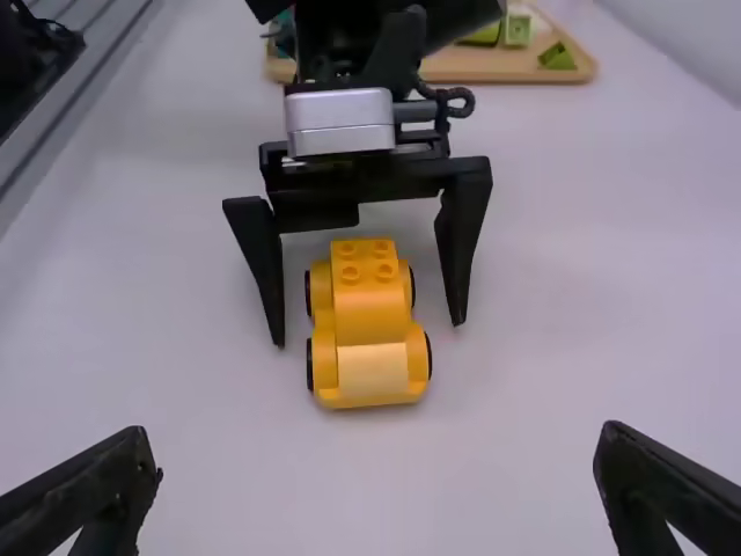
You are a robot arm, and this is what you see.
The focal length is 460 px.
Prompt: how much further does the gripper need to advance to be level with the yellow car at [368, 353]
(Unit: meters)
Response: The yellow car at [368, 353] is 0.101 meters ahead.

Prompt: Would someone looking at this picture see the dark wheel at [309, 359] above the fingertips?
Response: Yes.

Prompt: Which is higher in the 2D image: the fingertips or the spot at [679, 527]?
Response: The fingertips are higher in the 2D image.

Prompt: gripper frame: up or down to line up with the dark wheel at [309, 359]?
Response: You'd move down.

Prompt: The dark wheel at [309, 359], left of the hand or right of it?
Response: Should be left.

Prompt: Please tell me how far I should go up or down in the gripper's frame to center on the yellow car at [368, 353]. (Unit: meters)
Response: It's 0.046 meters down.

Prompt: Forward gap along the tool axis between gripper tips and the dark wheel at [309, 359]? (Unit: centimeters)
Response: 10.9 centimeters.

